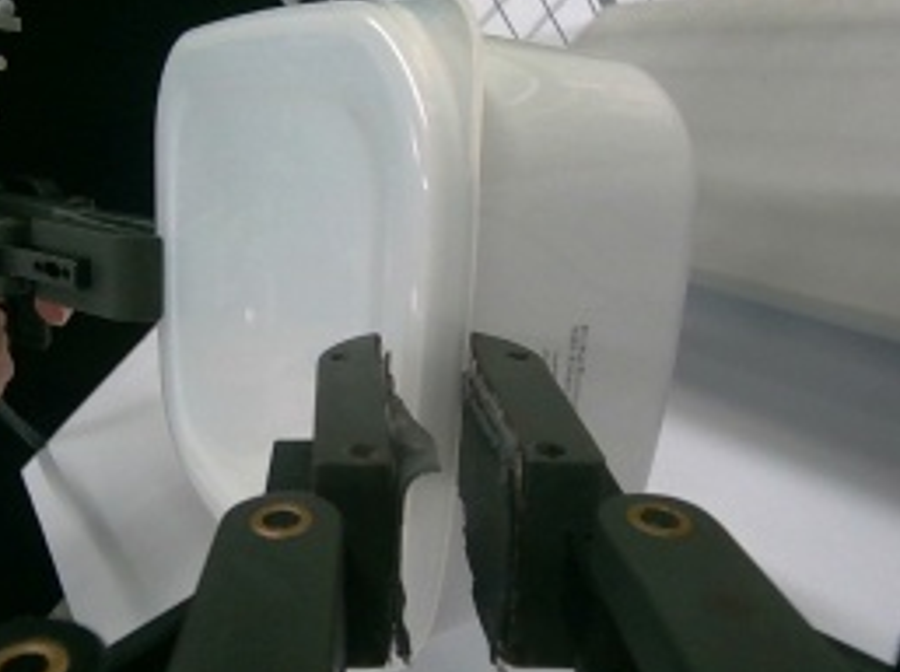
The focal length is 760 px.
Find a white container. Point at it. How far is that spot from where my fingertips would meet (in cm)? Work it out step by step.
Where the fingertips would meet: at (419, 400), depth ~ 11.2 cm
White container: at (425, 190), depth ~ 10.0 cm
Forward = object depth - fingertip depth = 10.0 - 11.2 = -1.2 cm
Right of the fingertips ~ 0.0 cm
Down from the fingertips ~ -2.8 cm
Distance = sqrt(forward**2 + right**2 + down**2) = sqrt((-1.2)**2 + 0.0**2 + (-2.8)**2) = 3.0 cm
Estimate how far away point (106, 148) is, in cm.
108.8
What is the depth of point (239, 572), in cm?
6.2
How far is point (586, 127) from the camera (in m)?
0.131
